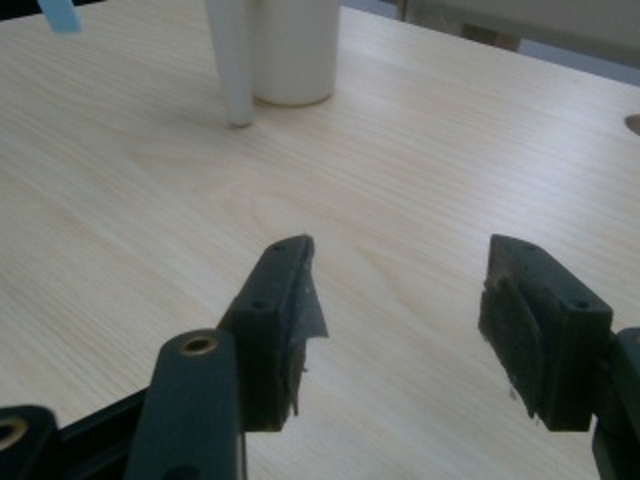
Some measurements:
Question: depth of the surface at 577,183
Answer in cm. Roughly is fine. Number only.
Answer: 26

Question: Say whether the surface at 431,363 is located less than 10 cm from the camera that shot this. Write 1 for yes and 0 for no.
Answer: 0

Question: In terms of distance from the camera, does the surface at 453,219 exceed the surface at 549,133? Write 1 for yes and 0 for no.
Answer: 0

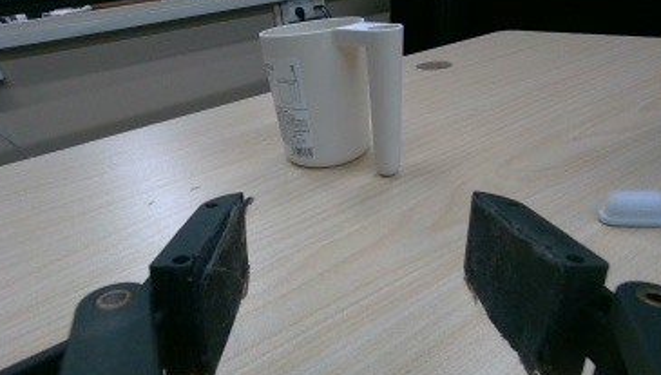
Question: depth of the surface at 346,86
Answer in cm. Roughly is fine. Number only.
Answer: 27

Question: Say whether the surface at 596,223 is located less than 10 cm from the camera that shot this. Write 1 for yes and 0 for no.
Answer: 0

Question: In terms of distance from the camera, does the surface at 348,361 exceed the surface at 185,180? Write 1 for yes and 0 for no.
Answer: 0

